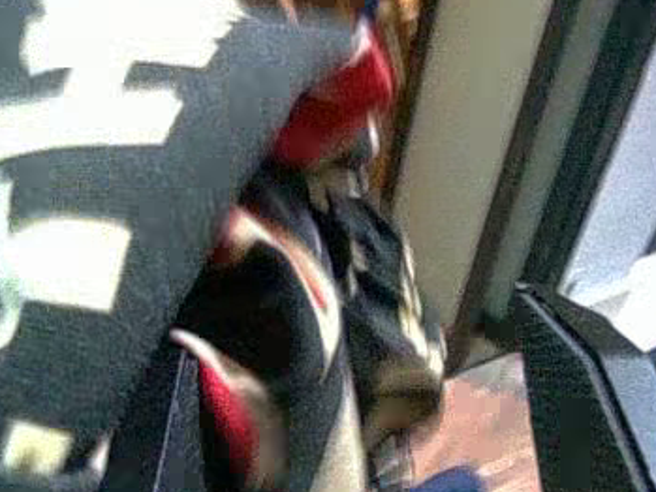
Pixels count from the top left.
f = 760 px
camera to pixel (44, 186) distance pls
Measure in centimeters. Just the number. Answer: 7.7
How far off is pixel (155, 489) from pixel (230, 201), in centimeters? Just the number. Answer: 3.5
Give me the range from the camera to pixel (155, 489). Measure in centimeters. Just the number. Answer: 7.3
